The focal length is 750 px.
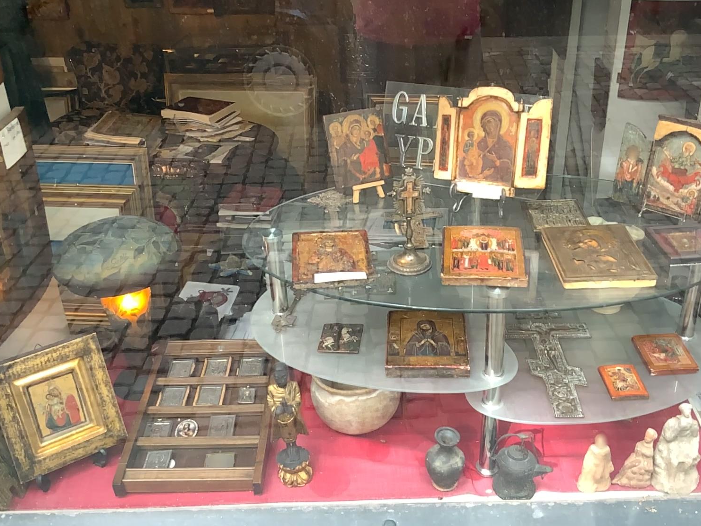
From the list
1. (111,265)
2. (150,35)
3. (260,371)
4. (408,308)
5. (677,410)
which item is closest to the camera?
(150,35)

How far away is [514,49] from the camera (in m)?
0.92

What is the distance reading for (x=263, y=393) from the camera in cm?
158

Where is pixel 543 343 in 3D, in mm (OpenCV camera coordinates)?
(378, 158, 1468)

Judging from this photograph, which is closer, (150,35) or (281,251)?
(150,35)

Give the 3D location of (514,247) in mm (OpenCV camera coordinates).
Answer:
(277, -25, 1257)

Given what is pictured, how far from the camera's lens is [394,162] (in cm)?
103

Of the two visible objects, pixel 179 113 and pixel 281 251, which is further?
pixel 281 251

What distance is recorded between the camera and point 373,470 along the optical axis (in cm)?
139

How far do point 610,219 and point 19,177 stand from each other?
3.41ft

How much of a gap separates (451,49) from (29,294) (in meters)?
1.00

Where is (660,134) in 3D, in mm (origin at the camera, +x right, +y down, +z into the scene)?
(543, -225, 1299)

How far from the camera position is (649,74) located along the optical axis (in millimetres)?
934

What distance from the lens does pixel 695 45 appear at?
910 millimetres

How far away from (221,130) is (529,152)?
1.37ft

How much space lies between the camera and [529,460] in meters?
1.39

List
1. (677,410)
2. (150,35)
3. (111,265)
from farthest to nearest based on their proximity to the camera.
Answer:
(111,265), (677,410), (150,35)

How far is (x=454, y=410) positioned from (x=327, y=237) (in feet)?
1.59

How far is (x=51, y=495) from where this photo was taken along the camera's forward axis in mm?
1353

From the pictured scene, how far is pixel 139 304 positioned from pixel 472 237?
647mm

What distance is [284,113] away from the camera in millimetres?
974

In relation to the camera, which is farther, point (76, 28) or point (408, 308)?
point (408, 308)

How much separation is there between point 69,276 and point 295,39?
79 centimetres
